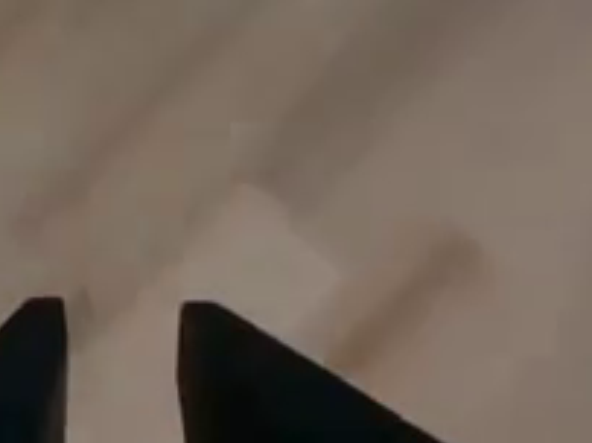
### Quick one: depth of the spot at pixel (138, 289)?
25.9cm

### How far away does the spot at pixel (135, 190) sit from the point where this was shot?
25.2cm

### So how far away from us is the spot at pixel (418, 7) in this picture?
25.4cm

